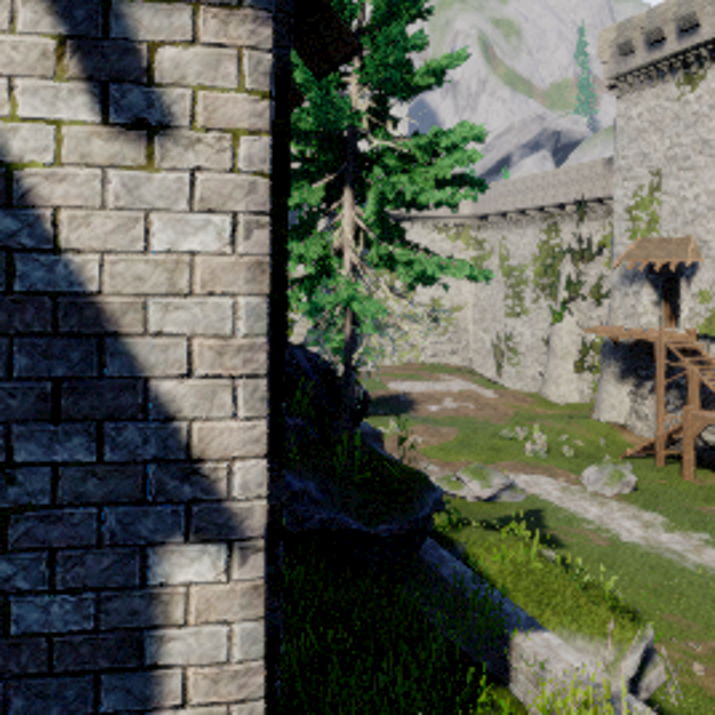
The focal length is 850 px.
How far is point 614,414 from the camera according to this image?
5123cm

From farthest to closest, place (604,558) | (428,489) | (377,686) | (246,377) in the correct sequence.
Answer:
(604,558)
(428,489)
(377,686)
(246,377)

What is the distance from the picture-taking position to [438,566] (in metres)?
12.4

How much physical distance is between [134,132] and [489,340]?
232 ft

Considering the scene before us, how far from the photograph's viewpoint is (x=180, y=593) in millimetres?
3895

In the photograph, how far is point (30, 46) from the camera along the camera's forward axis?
345 cm

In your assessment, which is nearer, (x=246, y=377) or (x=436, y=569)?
(x=246, y=377)

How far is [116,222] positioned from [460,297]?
2903 inches

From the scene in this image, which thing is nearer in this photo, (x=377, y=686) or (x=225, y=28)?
(x=225, y=28)

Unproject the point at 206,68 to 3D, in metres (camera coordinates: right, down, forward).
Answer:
(-0.69, -1.31, 3.69)

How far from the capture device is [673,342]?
4545 cm

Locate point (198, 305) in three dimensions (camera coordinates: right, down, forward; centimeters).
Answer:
(-73, -24, 379)

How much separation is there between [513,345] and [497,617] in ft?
195

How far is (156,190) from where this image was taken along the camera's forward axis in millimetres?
3676

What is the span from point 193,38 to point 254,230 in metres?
0.90

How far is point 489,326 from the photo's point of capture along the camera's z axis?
73324 millimetres

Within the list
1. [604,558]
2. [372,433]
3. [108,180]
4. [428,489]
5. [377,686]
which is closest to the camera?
[108,180]

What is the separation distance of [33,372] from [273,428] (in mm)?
1385

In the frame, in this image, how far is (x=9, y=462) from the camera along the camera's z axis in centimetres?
360

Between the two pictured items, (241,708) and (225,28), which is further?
(241,708)

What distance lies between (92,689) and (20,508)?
34.7 inches

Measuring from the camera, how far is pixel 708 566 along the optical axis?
29.5 meters

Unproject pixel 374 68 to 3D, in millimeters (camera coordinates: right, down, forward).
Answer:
(224, -4735, 13637)
